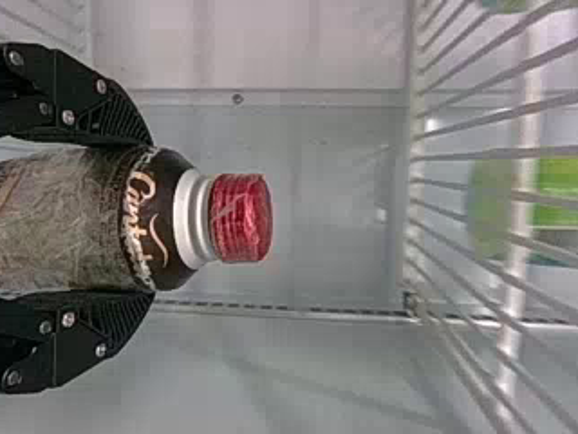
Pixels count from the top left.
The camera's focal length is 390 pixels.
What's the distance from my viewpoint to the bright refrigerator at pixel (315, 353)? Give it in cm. In camera coordinates, the bright refrigerator at pixel (315, 353) has a depth of 26.5 cm.
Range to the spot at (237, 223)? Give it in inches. The estimated depth of the spot at (237, 223) from the camera is 6.3 in.
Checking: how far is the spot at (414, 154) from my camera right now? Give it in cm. The depth of the spot at (414, 154) is 31.9 cm.
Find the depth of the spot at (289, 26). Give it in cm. From the lens, the spot at (289, 26) is about 32.6 cm away.
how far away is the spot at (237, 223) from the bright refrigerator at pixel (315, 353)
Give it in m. The segment joining the bright refrigerator at pixel (315, 353) and the spot at (237, 223) has a length of 0.143 m.
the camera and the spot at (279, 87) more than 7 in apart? Yes.
